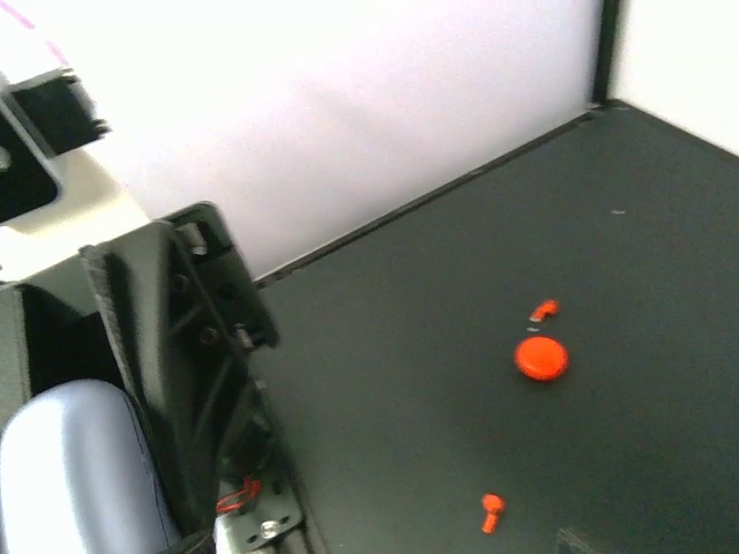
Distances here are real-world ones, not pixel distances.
Input: Straight-line distance, the spot at (471, 277) to the spot at (209, 188)?
Output: 37.1 cm.
Input: Are the camera and the spot at (209, 188) less than 47 cm apart? Answer yes or no.
Output: No.
Input: As seen in the photo, which lies farther from the camera: the spot at (351, 279) or the spot at (133, 225)?
Output: The spot at (351, 279).
Input: If I'm looking through this camera, how far away is the spot at (136, 405)?
Output: 13.0 cm.
Input: Please identify which of the spot at (471, 277) and the spot at (313, 439) is nearest the camera.
Output: The spot at (313, 439).
Input: Estimate the distance from the camera to the spot at (509, 240).
Output: 68.0 cm.
Input: How far are the spot at (313, 439) and the spot at (136, 405) from each other?
Output: 44.6 cm.
